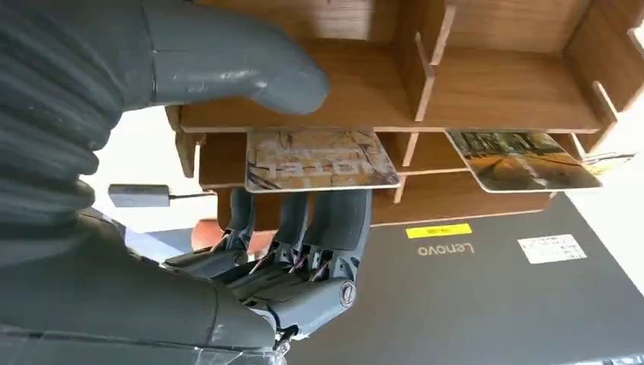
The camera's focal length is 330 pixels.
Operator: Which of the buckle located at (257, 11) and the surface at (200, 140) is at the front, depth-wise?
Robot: I can't find the buckle in this picture.
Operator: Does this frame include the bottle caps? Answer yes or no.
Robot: no
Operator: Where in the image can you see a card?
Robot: (320, 160)
